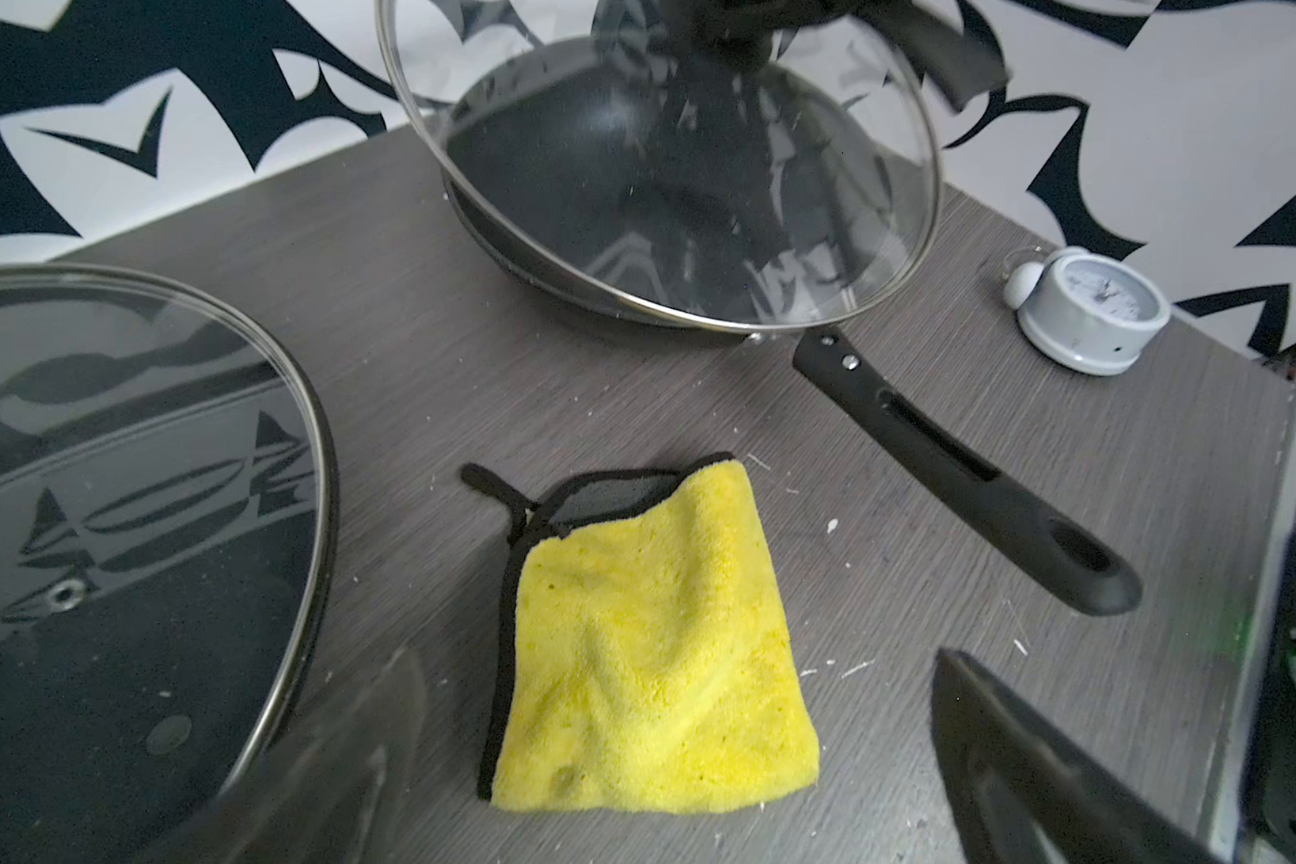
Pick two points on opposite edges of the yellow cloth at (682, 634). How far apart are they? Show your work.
True size ≈ 13.7 cm
Endpoints: (498, 643), (788, 629)
Size in the image = sqrt((788 - 498)^2 + (643 - 629)^2) = 290 px
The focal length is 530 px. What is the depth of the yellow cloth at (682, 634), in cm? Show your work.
Distance = focal length * true size / size in the image = 530 * 13.7 / 290 = 25.0 cm
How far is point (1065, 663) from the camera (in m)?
0.294
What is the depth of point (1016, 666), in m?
0.291
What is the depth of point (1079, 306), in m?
0.385
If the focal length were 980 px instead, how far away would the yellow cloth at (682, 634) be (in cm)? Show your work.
Distance = focal length * true size / size in the image = 980 * 13.7 / 290 = 46.3 cm
